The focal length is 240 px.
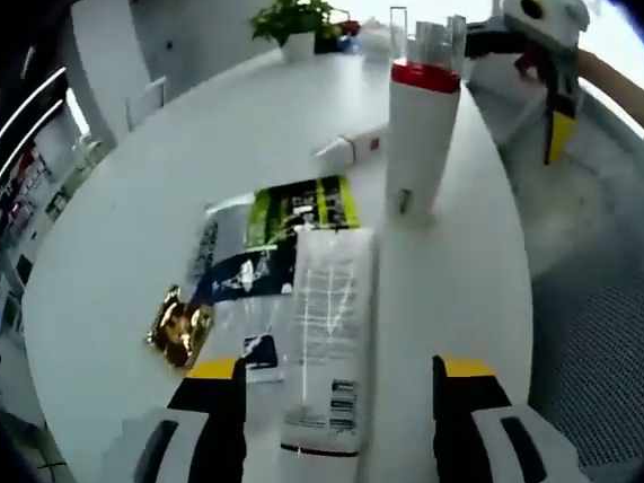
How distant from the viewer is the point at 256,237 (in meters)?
0.199

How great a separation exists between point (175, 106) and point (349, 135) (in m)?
0.846

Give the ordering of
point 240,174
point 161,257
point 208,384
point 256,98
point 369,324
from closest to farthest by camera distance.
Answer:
point 208,384
point 369,324
point 161,257
point 240,174
point 256,98

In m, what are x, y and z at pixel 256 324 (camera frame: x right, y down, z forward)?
(-0.046, 0.057, 0.155)

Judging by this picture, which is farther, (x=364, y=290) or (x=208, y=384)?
(x=364, y=290)

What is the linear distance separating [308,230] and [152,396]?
19.6 cm

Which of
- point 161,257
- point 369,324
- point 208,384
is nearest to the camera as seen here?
point 208,384

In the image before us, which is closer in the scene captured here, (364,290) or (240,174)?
(364,290)

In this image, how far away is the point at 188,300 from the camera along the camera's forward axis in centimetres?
17.3

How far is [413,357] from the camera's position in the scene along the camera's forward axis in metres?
0.130

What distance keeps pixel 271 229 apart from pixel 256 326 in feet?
0.275

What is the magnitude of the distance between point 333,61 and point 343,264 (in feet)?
2.730

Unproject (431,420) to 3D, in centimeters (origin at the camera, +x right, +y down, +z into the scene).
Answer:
(6.5, 10.7, 10.2)

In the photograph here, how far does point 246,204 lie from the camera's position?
228 mm

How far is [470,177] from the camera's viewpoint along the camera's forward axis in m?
0.221

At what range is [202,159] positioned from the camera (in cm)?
31.8

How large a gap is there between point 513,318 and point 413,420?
0.345 feet

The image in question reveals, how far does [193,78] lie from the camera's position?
6.099 feet

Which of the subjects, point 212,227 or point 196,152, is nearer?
point 212,227

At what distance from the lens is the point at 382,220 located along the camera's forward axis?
197mm

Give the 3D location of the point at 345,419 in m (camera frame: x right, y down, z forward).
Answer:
(0.011, 0.087, 0.093)

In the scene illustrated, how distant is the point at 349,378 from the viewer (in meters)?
0.106

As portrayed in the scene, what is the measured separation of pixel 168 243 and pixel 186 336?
11.6cm
